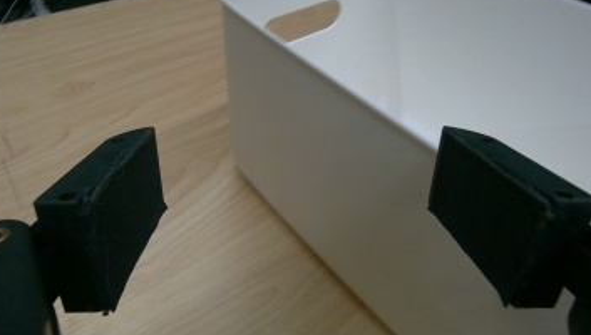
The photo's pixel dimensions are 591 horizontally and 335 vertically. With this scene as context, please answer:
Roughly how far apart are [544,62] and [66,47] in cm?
47.4

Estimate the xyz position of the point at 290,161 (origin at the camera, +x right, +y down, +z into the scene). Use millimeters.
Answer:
(-4, -4, 234)

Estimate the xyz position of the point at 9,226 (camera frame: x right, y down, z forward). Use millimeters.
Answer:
(-55, 11, 66)

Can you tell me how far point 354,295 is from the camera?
24.8cm

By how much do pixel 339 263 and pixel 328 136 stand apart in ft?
0.31

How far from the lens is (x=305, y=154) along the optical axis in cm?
21.5

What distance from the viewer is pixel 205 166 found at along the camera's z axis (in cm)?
31.1

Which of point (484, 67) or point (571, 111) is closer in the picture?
point (571, 111)

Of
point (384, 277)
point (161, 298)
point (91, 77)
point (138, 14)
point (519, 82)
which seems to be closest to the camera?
point (384, 277)

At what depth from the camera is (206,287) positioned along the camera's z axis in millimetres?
243

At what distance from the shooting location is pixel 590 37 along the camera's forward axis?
0.23 metres

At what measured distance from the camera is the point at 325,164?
204 mm

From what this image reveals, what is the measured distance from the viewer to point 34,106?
338 millimetres

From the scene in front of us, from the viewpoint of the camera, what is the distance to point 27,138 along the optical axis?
310mm

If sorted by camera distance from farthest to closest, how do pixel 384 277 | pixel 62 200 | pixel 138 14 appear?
pixel 138 14 → pixel 384 277 → pixel 62 200

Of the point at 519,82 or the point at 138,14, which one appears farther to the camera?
the point at 138,14

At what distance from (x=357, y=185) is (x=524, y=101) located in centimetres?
16.2

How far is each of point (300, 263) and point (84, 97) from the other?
0.28 m

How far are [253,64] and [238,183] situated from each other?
0.12 metres

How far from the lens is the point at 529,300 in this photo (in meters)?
0.08

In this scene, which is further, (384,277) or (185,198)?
(185,198)

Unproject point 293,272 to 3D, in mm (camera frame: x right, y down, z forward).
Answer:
(-2, 74, 257)
